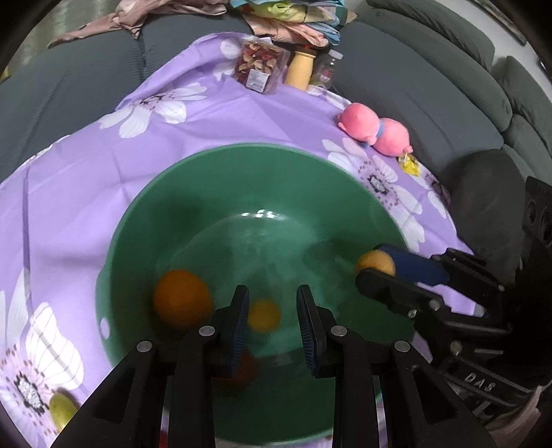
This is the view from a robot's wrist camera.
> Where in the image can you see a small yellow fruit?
[263, 315]
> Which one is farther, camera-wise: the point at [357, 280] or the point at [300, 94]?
point at [300, 94]
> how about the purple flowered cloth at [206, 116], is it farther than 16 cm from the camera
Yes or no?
yes
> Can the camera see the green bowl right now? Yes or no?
yes
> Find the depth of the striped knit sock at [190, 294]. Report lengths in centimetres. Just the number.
not in this picture
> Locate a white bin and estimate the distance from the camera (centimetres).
white bin not found
